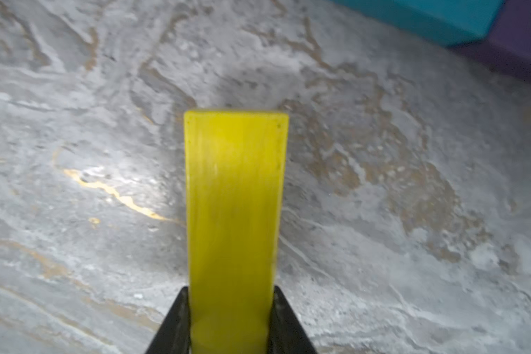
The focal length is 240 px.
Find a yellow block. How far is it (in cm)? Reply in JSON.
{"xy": [234, 142], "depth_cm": 6.9}
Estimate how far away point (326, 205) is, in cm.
10.8
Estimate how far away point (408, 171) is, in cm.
10.5
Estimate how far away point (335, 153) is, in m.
0.102
